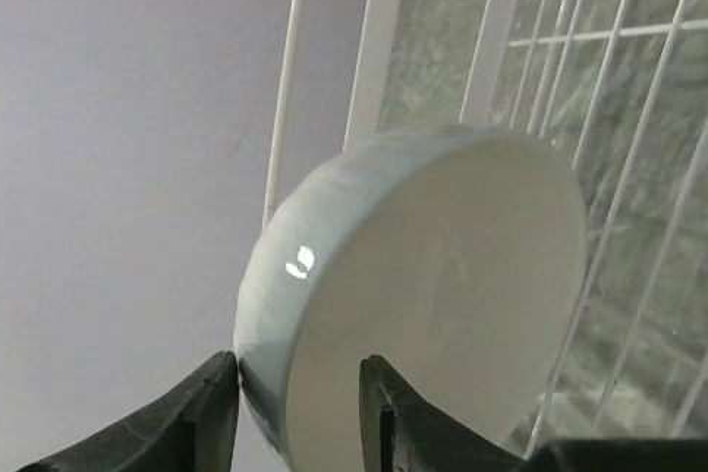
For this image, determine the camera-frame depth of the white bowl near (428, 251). 154 mm
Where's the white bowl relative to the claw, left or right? Right
